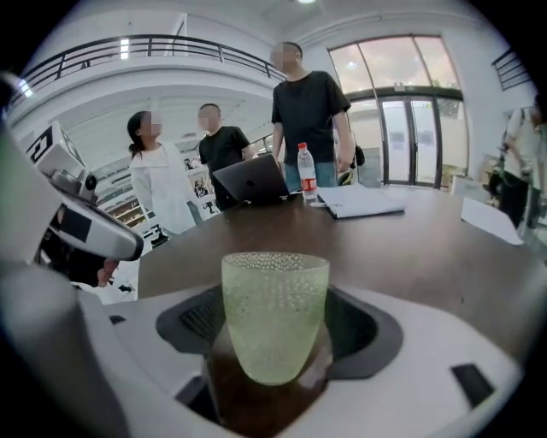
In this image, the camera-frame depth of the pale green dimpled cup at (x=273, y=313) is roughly 0.061 meters.
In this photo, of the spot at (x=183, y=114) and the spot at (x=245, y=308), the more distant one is the spot at (x=183, y=114).
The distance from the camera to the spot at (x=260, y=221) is 0.435 meters.
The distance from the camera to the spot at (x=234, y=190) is 0.623 meters.
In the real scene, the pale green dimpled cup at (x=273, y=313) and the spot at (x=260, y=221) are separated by 0.380 meters, point to point.
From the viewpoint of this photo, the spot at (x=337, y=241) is 0.245 meters away.
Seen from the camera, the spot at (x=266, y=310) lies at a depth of 0.062 meters.
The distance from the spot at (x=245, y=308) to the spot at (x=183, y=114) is 3.372 meters.
